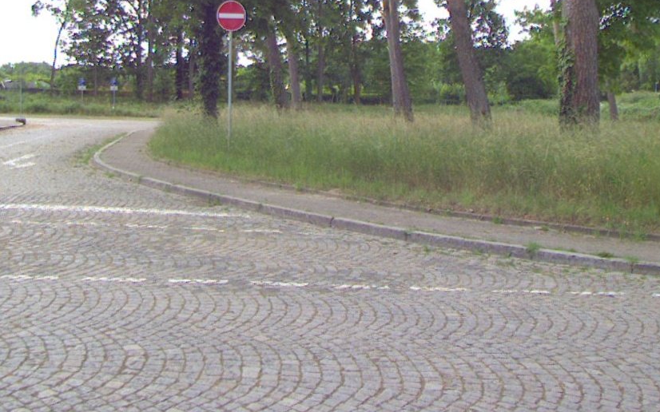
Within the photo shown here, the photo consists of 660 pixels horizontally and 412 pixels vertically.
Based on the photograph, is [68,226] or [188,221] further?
[188,221]

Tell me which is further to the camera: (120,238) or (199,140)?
(199,140)

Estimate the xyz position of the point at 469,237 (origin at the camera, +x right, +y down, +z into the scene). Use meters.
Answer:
(1.56, 0.33, 9.35)

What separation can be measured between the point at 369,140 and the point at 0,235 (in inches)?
263

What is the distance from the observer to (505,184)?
1125cm

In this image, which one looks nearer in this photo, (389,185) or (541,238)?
(541,238)

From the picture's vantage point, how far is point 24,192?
11.5 m

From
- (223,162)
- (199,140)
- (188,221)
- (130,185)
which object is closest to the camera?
(188,221)

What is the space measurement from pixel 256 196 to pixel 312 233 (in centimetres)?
232

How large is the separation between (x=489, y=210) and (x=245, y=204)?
347 centimetres

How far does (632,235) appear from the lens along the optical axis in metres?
9.80

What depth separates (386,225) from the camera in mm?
10000

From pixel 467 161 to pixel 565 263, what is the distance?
138 inches

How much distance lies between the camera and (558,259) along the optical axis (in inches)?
342

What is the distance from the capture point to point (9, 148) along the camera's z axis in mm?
20003

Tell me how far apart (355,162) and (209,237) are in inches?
174

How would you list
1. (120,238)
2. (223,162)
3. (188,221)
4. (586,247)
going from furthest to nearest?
1. (223,162)
2. (188,221)
3. (586,247)
4. (120,238)

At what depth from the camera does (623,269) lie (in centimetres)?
847

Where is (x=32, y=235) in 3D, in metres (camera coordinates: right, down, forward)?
(-3.18, 0.32, 8.20)

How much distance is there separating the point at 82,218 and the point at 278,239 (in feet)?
8.47

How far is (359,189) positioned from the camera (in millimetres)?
12033

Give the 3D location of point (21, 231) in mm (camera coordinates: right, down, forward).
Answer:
(-3435, 289, 8499)

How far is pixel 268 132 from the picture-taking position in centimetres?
1449
